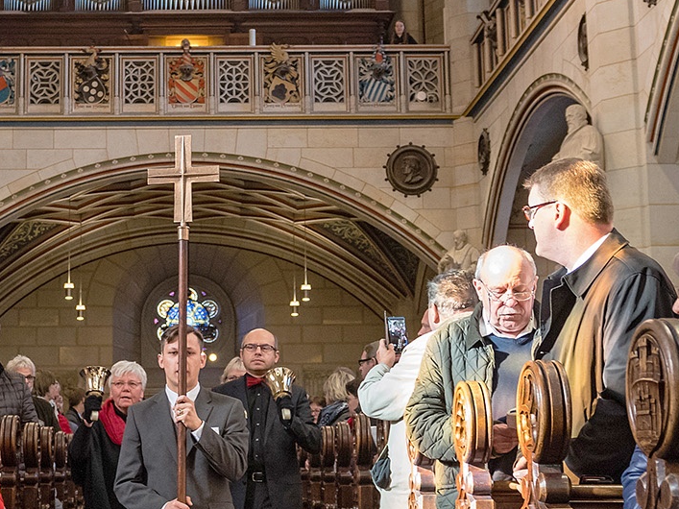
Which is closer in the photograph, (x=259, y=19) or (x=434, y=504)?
(x=434, y=504)

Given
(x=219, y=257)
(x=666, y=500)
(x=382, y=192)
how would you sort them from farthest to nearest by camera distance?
1. (x=219, y=257)
2. (x=382, y=192)
3. (x=666, y=500)

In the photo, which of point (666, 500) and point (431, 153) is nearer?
point (666, 500)

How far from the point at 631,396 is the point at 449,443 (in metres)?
1.55

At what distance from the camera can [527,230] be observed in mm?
14147

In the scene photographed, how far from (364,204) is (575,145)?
461 cm

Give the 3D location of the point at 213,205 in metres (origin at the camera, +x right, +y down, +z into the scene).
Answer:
(-1.75, -0.68, 16.96)

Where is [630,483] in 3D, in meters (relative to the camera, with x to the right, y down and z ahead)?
(0.53, 0.42, 2.35)

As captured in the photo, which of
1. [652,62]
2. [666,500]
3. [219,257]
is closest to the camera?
[666,500]

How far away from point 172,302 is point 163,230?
161 cm

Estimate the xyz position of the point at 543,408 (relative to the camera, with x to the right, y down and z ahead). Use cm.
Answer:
(39, 30, 243)

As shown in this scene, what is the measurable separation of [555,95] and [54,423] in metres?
4.78

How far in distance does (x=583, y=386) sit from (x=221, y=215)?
15290 mm

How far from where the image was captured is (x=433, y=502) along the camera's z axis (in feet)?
11.2

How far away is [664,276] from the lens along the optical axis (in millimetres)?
2751

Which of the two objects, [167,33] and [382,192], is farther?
[167,33]

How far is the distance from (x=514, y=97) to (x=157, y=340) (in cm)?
1021

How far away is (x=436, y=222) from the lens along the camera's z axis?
516 inches

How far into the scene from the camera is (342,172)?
43.1 ft

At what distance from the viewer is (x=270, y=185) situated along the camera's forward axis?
1507 centimetres

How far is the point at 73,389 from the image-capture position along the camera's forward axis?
18.5 metres

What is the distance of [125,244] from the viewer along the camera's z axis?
1931 centimetres

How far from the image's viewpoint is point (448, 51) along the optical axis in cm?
1343
